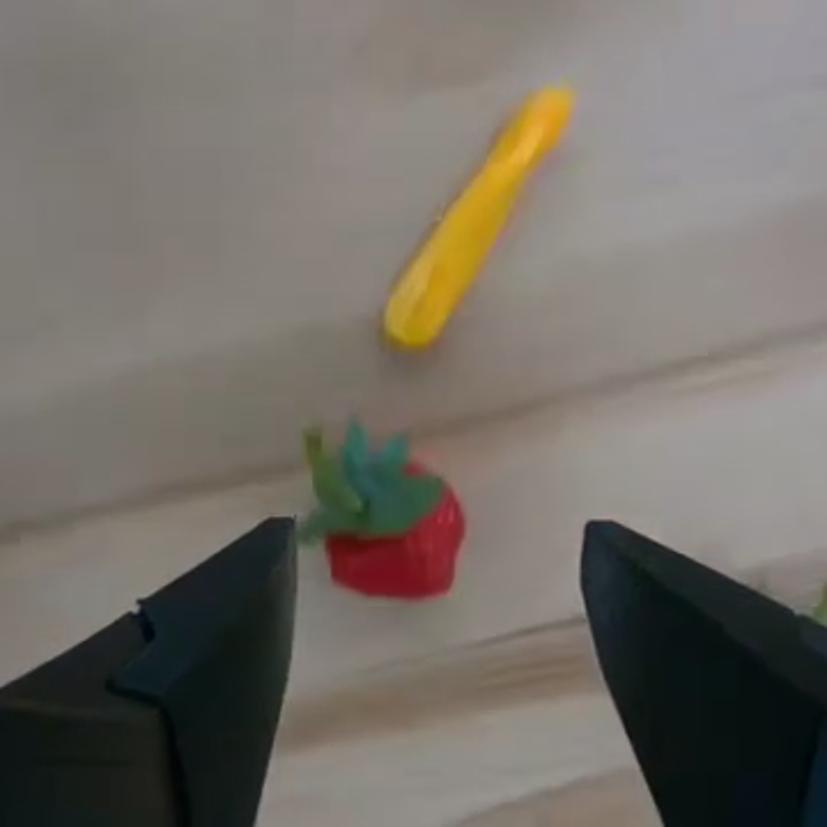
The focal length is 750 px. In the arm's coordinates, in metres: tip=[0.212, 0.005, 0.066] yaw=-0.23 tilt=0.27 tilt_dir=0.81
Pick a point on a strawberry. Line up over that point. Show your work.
Strawberry: at (387, 527)
Spot straight below the gripper: (382, 475)
Gap right in the image ~ 0.001 m
Gap up in the image ~ -0.011 m
Image right, in the arm's axes = (cos(yaw), sin(yaw)) = (cos(-0.23), sin(-0.23)) = (0.974, -0.228)
Image up, in the arm's axes = (-sin(yaw), cos(yaw)) = (0.228, 0.974)
Move = gap right * image right + gap up * image up = 0.001 * (0.974, -0.228) + (-0.011) * (0.228, 0.974) = (-0.002, -0.011) m
New position = tip + move = (0.212, 0.005) + (-0.002, -0.011) = (0.210, -0.006) m
Length of the move = sqrt((-0.002)**2 + (-0.011)**2) = 0.011 m
Lined up before moving (within 0.02 m)? 0.011 < 0.02, so yes
